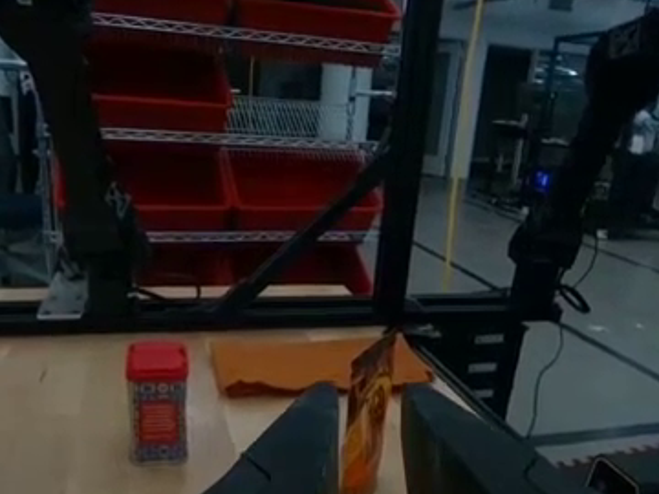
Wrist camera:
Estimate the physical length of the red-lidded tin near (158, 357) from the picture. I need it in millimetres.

92 mm.

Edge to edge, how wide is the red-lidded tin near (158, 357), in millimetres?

40 mm.

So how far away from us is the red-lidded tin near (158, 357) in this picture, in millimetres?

456 mm.

